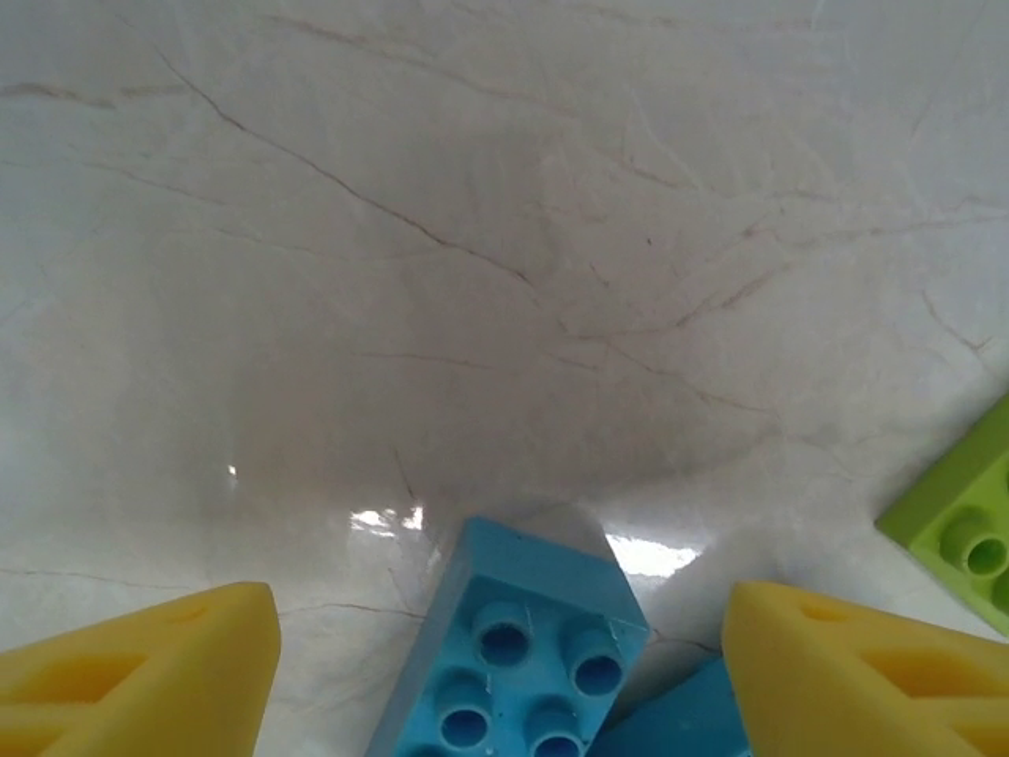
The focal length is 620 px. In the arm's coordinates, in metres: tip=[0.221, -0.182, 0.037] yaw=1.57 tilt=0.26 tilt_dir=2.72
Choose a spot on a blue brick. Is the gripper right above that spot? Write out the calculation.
Blue brick: pixel (533, 631)
Going straight down, the gripper lands at: (498, 602)
Gap right in the picture ≈ 0.006 m
Gap up in the picture ≈ -0.006 m
Picture right, in the arm's axes = (cos(yaw), sin(yaw)) = (cos(1.57), sin(1.57)) = (0.001, 1.000)
Picture up, in the arm's axes = (-sin(yaw), cos(yaw)) = (-1.000, 0.001)
Move = gap right × picture right + gap up × picture up = 0.006 × (0.001, 1.000) + (-0.006) × (-1.000, 0.001) = (0.006, 0.006) m
Target = tip + move = (0.221, -0.182) + (0.006, 0.006) = (0.227, -0.176) m
Distance to move = √(0.006² + 0.006²) = 0.008 m
Lined up (within 0.02 m)? 0.008 < 0.02, so yes
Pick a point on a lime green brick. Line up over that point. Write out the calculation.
Lime green brick: pixel (951, 521)
Going straight down, the gripper lands at: (498, 602)
Gap right in the picture ≈ 0.083 m
Gap up in the picture ≈ 0.005 m
Picture right, in the arm's axes = (cos(yaw), sin(yaw)) = (cos(1.57), sin(1.57)) = (0.001, 1.000)
Picture up, in the arm's axes = (-sin(yaw), cos(yaw)) = (-1.000, 0.001)
Move = gap right × picture right + gap up × picture up = 0.083 × (0.001, 1.000) + 0.005 × (-1.000, 0.001) = (-0.005, 0.083) m
Target = tip + move = (0.221, -0.182) + (-0.005, 0.083) = (0.216, -0.099) m
Distance to move = √((-0.005)² + 0.083²) = 0.083 m
Lined up to begin with (within 0.02 m)? 0.083 ≥ 0.02, so no
